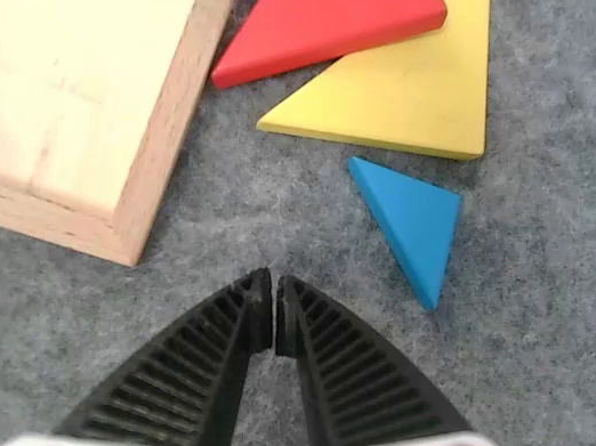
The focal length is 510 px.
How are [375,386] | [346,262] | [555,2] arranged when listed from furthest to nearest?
1. [555,2]
2. [346,262]
3. [375,386]

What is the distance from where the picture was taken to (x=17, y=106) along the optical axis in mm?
130

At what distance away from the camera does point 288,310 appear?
0.375 feet

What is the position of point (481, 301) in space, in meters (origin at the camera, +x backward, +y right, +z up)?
(-0.157, 0.056, -0.024)

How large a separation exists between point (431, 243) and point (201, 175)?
67mm

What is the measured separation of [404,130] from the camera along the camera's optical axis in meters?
0.148

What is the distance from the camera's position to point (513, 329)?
0.158 metres

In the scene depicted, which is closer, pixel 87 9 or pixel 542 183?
pixel 87 9

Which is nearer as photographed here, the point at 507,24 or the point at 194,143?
the point at 194,143

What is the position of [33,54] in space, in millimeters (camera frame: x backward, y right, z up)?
(-132, -67, 43)

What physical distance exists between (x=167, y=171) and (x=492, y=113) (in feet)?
0.340

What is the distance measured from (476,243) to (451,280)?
1.4 centimetres

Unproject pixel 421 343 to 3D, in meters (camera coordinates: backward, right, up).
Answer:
(-0.151, 0.036, -0.035)

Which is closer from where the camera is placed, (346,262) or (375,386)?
(375,386)

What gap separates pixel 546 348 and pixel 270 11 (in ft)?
0.429

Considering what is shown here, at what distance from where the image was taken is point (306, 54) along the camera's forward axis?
14.1 centimetres

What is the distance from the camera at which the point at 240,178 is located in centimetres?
14.4

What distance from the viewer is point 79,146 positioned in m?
0.132

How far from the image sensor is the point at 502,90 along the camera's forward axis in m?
0.166

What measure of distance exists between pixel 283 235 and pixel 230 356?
53 mm

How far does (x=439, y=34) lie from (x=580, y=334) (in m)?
0.105

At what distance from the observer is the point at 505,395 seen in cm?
15.6

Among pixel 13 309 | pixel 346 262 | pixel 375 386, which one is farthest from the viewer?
pixel 346 262
